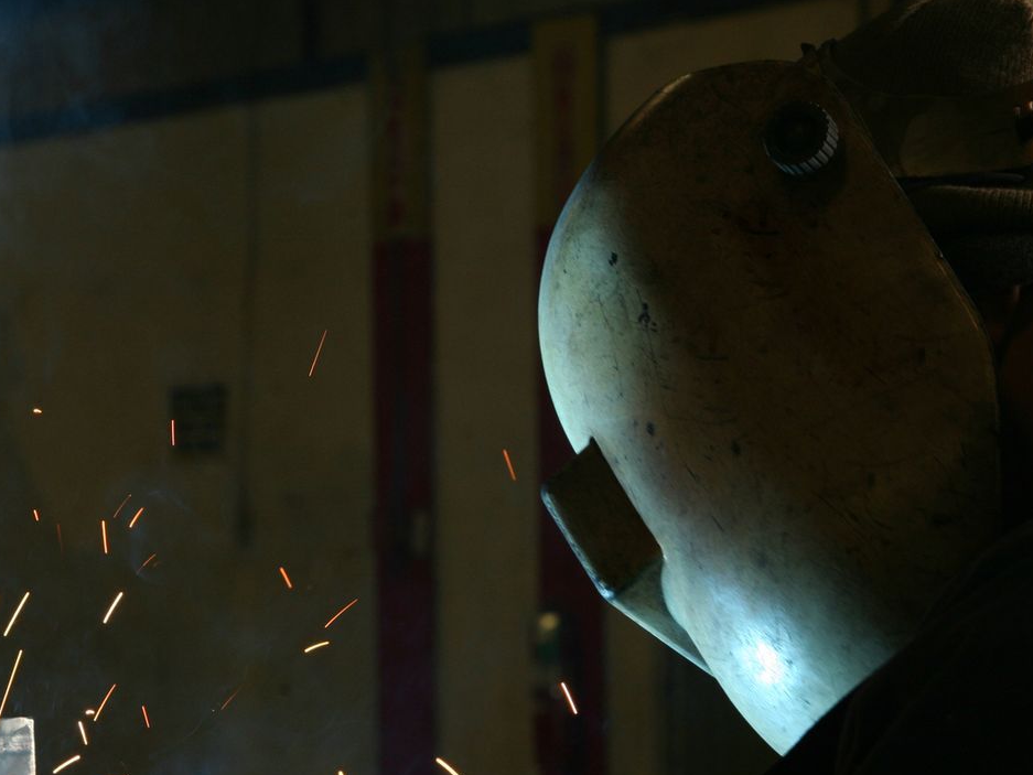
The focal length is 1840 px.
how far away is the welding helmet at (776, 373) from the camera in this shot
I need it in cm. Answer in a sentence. From where the picture was taken, the welding helmet at (776, 373) is about 72.9 cm away.
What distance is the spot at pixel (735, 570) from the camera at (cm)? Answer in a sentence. From where the picture was taken, the spot at pixel (735, 570) is about 76.1 cm away.
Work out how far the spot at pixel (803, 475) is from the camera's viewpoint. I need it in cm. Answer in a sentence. The distance from the camera to the spot at pixel (803, 475) comes out to 72.3 cm.
